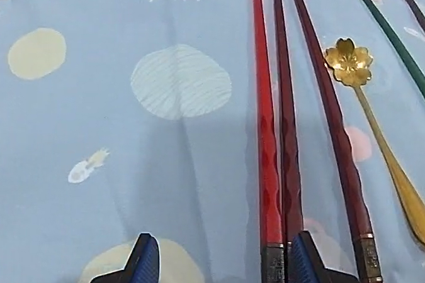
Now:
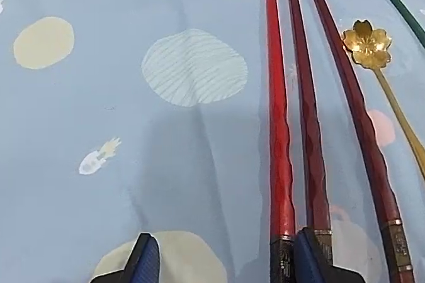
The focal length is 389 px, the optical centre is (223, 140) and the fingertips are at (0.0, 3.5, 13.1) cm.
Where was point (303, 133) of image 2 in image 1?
[282, 148]
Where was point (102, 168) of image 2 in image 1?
[90, 177]
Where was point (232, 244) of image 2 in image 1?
[211, 251]
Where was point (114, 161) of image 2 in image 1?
[102, 170]
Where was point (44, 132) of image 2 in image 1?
[36, 141]
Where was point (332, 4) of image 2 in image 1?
[316, 21]
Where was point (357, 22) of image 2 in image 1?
[340, 40]
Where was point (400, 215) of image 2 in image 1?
[372, 229]
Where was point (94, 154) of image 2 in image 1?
[83, 163]
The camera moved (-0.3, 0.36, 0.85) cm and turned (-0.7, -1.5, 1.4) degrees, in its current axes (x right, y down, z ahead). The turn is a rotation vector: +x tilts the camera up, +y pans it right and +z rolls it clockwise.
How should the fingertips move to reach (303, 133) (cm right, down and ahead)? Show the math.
In image 1: (282, 148)
Lens distortion: too large to triangulate
Depth ≈ 15.9 cm
Right of the camera = (x - centre x) * depth / focal length = (303 - 223) * 15.9 / 389 = 3.3 cm
Down from the camera = (y - centre y) * depth / focal length = (133 - 140) * 15.9 / 389 = -0.3 cm
From the fingertips = (right, down, depth) - fingertips = (3.3, -0.3, 15.9) - (0.0, 3.5, 13.1) = (3.3, -3.8, 2.8) cm
Between the fingers? no
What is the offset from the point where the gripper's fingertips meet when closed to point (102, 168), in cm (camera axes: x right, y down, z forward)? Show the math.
In image 1: (90, 177)
Lens distortion: small
With the camera's turn undone = (90, 177) rotated by (0.7, 1.5, -1.4) degrees = (102, 175)
Parallax in y = 175 - 168 = 7 px, too small to triangulate
Depth ≈ 14.4 cm
Right of the camera = (x - centre x) * depth / focal length = (102 - 223) * 14.4 / 389 = -4.5 cm
Down from the camera = (y - centre y) * depth / focal length = (168 - 140) * 14.4 / 389 = 1.0 cm
From the fingertips = (right, down, depth) - fingertips = (-4.5, 1.0, 14.4) - (0.0, 3.5, 13.1) = (-4.5, -2.5, 1.3) cm
Between the fingers? no
